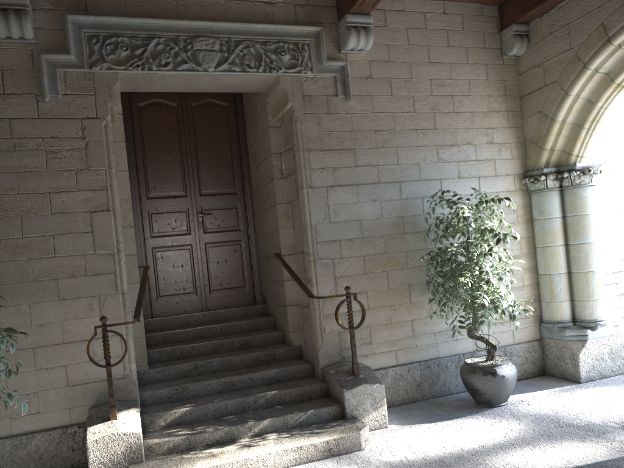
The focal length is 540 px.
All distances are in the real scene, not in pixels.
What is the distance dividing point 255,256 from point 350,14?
2216mm

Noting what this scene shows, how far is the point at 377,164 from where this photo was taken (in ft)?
13.6

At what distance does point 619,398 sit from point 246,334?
9.33 ft

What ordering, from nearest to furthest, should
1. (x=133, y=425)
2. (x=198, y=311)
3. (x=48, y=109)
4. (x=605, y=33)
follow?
1. (x=133, y=425)
2. (x=48, y=109)
3. (x=605, y=33)
4. (x=198, y=311)

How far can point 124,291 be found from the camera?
353 centimetres

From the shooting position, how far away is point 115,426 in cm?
313

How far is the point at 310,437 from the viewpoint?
3.28 metres

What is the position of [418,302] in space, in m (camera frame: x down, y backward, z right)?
(0.34, -4.24, 0.84)

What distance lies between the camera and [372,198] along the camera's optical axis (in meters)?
4.13

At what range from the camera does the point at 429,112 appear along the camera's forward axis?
4312 mm

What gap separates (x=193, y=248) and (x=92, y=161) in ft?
4.96

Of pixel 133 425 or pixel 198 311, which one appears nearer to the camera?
pixel 133 425

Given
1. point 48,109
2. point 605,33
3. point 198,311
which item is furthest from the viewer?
point 198,311

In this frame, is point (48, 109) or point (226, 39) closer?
point (48, 109)

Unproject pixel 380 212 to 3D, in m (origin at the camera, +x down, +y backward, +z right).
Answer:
(-0.36, -4.15, 0.53)

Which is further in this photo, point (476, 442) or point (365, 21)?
point (365, 21)

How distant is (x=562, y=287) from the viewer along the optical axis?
4.44 meters

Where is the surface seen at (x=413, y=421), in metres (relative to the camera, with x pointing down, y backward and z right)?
(1.13, -3.75, 0.70)

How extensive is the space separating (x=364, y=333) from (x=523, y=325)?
1477 millimetres

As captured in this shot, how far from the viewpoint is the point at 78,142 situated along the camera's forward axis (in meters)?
3.46

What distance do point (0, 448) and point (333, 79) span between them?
10.9ft

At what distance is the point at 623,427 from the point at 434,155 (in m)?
2.31

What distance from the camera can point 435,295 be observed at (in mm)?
3921
